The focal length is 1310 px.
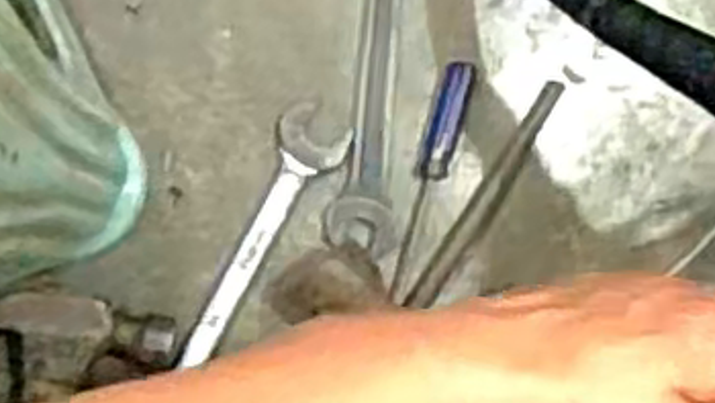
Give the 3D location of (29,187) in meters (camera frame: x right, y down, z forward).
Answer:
(-0.119, -0.005, 0.478)

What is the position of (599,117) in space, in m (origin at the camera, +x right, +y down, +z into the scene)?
(0.122, -0.042, 0.655)

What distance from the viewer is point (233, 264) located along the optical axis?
0.624 m

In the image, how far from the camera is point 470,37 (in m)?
0.635

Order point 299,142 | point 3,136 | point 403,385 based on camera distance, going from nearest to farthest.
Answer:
1. point 403,385
2. point 3,136
3. point 299,142

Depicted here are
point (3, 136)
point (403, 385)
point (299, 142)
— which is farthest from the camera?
point (299, 142)

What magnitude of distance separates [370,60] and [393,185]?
0.061 metres

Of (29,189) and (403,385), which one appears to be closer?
(403,385)

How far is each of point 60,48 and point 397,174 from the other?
17.2 cm

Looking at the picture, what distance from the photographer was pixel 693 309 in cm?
38.5

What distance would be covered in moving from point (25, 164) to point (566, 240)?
28.7 centimetres

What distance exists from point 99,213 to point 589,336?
11.03 inches

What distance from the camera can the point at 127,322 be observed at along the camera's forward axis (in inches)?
23.81

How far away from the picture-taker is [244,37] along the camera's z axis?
0.632 m

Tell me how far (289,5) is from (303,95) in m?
0.045

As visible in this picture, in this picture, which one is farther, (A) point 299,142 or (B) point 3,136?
(A) point 299,142

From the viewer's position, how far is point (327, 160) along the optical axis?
0.624m

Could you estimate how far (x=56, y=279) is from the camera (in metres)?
0.608

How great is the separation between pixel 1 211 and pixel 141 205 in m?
0.155

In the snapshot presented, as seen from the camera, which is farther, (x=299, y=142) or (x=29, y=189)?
(x=299, y=142)

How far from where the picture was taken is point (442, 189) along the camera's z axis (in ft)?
2.071

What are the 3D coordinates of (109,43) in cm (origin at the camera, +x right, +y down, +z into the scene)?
(-11.9, -7.6, 62.6)

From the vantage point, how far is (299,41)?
63.3cm
